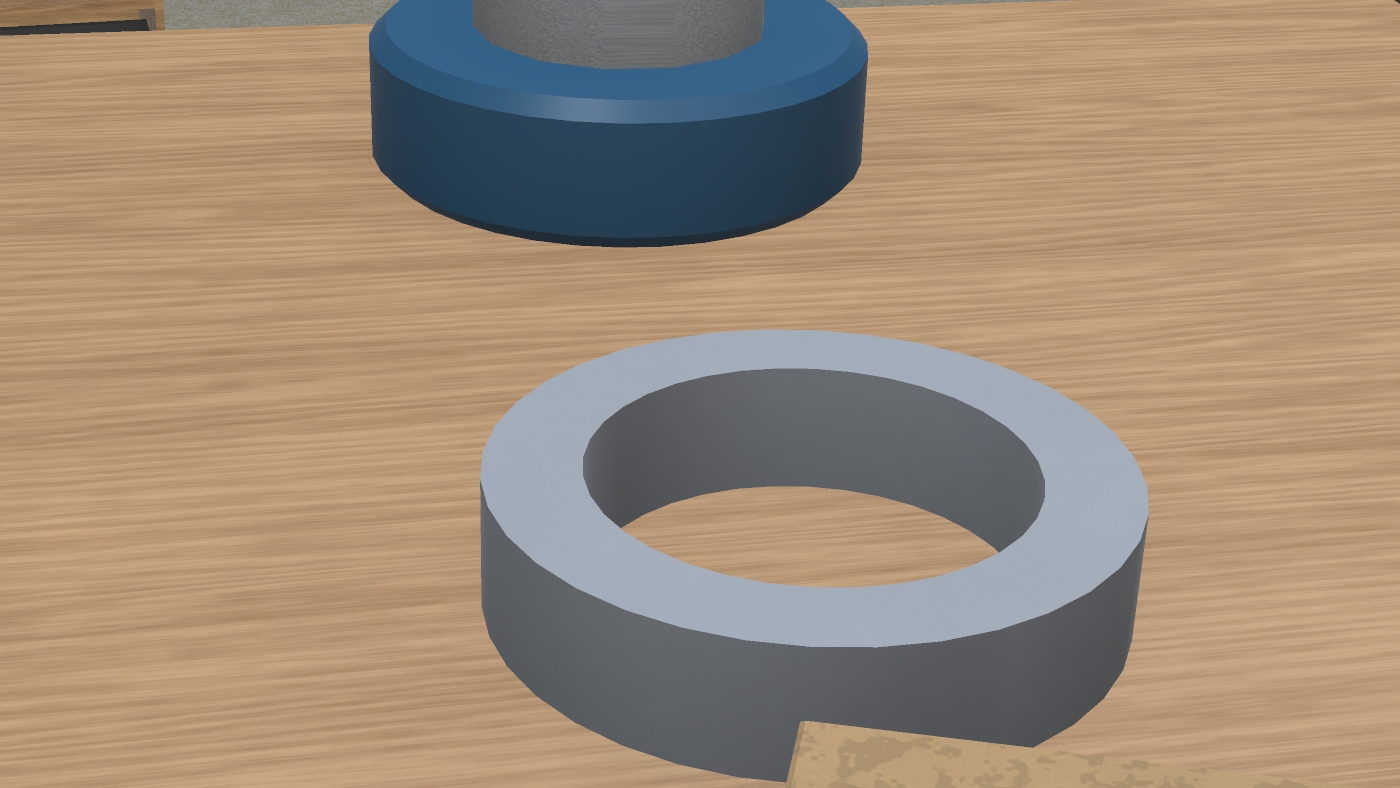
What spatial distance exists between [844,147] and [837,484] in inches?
5.59

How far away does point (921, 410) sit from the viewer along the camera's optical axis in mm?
417

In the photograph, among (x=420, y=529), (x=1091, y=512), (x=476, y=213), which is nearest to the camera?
(x=1091, y=512)

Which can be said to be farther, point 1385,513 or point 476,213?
point 476,213

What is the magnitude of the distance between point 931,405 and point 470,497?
84 mm

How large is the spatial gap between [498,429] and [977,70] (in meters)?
0.295

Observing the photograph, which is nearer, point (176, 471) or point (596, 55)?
point (176, 471)

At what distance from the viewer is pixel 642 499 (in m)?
0.417

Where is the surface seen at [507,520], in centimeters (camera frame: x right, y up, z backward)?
(-3.0, -2.0, -36.7)

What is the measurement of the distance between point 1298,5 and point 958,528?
1.177 ft

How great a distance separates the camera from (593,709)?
0.356 m

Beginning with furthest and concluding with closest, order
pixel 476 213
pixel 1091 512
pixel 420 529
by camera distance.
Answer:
1. pixel 476 213
2. pixel 420 529
3. pixel 1091 512

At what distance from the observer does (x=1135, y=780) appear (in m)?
0.299

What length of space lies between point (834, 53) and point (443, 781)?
0.833 ft

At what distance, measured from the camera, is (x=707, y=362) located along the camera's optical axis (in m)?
0.421

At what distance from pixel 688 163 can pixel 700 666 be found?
7.82 inches

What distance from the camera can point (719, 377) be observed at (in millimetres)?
417

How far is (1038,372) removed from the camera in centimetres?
47.8

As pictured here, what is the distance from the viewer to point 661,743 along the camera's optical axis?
0.351 m

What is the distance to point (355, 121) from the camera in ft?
1.963

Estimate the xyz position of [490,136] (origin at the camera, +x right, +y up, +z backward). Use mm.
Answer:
(-46, 57, -520)

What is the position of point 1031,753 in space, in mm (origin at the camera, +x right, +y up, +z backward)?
(43, -47, -304)

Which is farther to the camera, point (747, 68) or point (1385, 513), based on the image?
point (747, 68)
